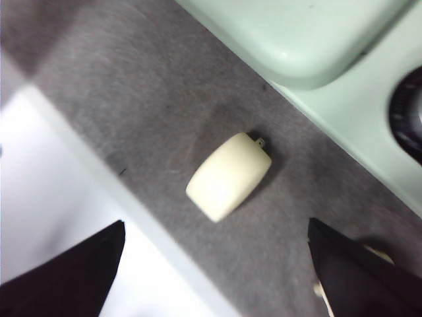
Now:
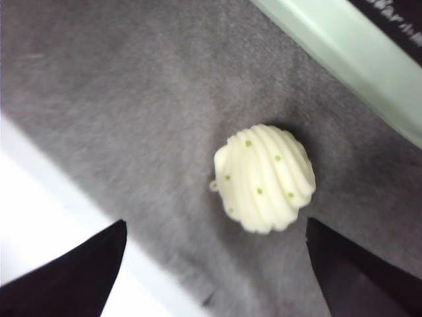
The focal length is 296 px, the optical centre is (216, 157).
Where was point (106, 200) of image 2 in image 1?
[226, 287]
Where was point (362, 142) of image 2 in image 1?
out of view
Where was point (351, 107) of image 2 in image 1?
out of view
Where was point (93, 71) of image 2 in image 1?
hidden
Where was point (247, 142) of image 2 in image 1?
hidden
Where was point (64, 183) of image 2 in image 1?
[194, 270]
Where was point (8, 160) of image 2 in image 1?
[153, 247]
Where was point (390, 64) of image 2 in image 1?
out of view
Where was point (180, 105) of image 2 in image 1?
[288, 217]
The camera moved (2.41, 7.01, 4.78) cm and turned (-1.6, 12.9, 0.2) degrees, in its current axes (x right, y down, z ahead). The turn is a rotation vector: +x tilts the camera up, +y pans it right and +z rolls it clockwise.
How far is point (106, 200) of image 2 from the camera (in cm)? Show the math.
Match in image 1: (226, 287)
Lens distortion: small
Corrected for the turn = (226, 287) rotated by (1.6, -12.9, -0.2) degrees = (159, 280)
Shift in y = 280 - 200 = 80 px
Pixels from centre = 280 - 157 = 123 px
Depth = (focal length * move down - pixels from centre * move ahead) / shift = (296 * 7.01 - 123 * 4.78) / 80 = (2074.96 - 587.94) / 80 = 1487.02 / 80 = 18.6 cm
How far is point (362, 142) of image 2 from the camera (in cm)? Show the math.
Match in image 1: out of view, so can't triangulate
Depth by eye ≈ 17.4 cm
